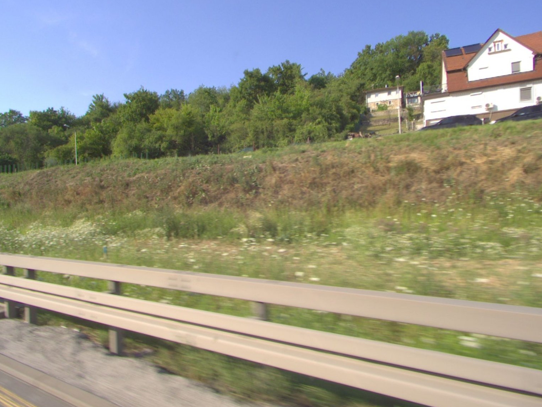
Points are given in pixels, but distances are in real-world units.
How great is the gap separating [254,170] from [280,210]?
5.04 metres

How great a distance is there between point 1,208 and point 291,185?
25.0m

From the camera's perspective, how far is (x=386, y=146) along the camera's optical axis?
23060 millimetres

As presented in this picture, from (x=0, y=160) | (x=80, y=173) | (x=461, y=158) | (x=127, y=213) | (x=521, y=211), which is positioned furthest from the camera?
(x=0, y=160)

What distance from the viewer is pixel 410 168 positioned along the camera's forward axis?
18691mm

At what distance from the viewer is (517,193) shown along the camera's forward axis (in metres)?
15.2

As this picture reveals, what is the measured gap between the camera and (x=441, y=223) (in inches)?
580

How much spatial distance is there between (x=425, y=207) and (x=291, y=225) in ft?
20.2

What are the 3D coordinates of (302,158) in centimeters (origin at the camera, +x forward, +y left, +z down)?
(2302, -205, -283)

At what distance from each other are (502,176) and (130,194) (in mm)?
22500

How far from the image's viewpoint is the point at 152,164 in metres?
29.0

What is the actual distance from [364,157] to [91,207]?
18025 millimetres

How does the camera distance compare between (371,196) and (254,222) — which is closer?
(254,222)

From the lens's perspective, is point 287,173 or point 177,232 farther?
point 287,173

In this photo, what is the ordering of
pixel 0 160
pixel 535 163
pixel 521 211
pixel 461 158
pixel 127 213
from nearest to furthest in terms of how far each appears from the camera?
1. pixel 521 211
2. pixel 535 163
3. pixel 461 158
4. pixel 127 213
5. pixel 0 160

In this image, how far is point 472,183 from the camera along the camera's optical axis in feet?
56.4

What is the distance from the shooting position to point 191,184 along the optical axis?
893 inches

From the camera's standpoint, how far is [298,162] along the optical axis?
22442mm

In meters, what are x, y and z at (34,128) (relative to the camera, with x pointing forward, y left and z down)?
(79.61, 53.78, -16.26)

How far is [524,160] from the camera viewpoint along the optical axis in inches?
668

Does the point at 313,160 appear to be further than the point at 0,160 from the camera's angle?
No

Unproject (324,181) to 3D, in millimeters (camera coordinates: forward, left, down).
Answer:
(20093, -3043, -1213)

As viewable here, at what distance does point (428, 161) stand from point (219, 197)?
1188cm
